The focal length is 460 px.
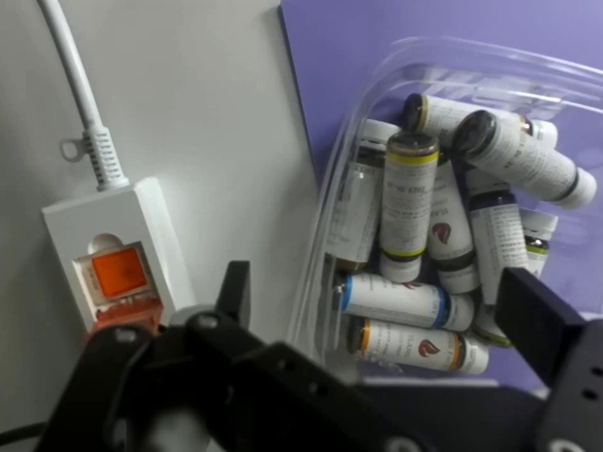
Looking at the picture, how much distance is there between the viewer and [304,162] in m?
0.25

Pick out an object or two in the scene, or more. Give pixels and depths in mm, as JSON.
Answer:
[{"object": "colourless bowl", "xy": [595, 251], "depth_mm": 274}]

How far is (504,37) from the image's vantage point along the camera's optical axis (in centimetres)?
25.1

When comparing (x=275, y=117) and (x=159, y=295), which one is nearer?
(x=159, y=295)

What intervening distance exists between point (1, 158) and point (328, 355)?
0.21 metres

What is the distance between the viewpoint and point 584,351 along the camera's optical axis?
10.2cm

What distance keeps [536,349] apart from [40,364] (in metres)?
0.25

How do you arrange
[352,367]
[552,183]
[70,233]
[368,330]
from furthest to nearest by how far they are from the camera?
[352,367]
[368,330]
[552,183]
[70,233]

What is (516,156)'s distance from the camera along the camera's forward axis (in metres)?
0.21

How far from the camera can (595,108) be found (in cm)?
26.0

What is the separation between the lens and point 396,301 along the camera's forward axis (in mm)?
247

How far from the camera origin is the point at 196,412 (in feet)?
0.38

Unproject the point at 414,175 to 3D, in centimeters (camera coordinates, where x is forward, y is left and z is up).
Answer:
(21.3, -5.2, 2.3)

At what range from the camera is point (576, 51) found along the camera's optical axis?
0.842ft

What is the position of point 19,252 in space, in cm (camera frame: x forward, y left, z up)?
(24.6, 15.3, -1.4)

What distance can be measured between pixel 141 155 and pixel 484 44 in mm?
193

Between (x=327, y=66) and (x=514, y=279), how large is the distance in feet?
0.48
